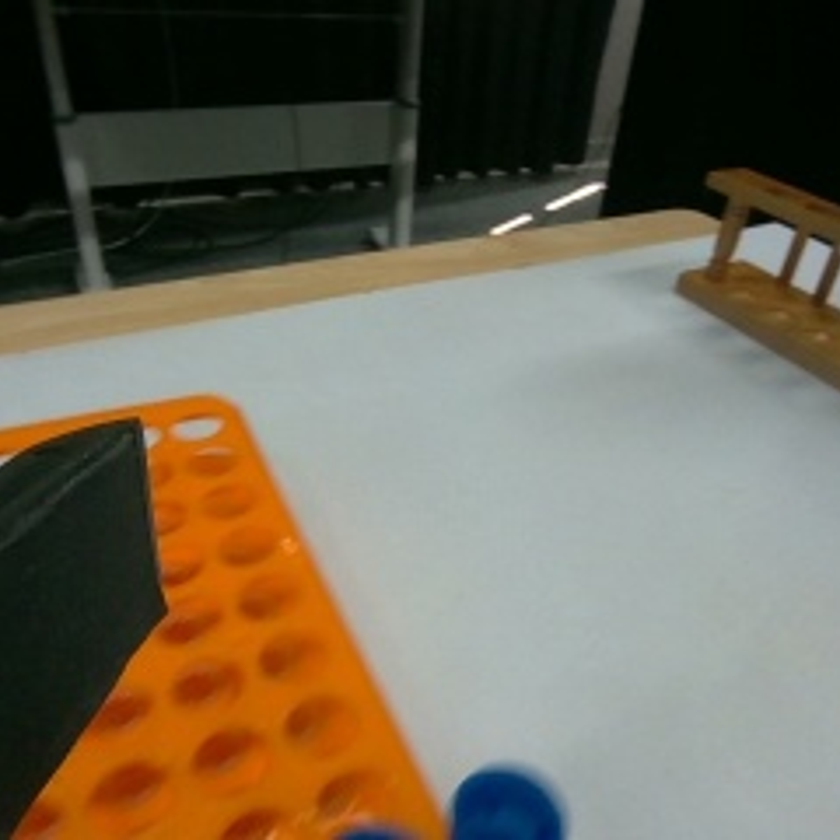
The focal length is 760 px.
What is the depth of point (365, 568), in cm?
29.6
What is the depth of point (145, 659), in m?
0.199
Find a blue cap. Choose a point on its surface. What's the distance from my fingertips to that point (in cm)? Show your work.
Where the fingertips would meet: pixel (520, 471), depth ≈ 11.4 cm
Blue cap: pixel (502, 799), depth ≈ 11.0 cm
Forward = object depth - fingertip depth = 11.0 - 11.4 = -0.4 cm
Right of the fingertips ≈ -0.3 cm
Down from the fingertips ≈ 4.7 cm
Straight-line distance = √(forward² + right² + down²) = √((-0.4)² + (-0.3)² + 4.7²) = 4.7 cm
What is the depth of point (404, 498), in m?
0.332
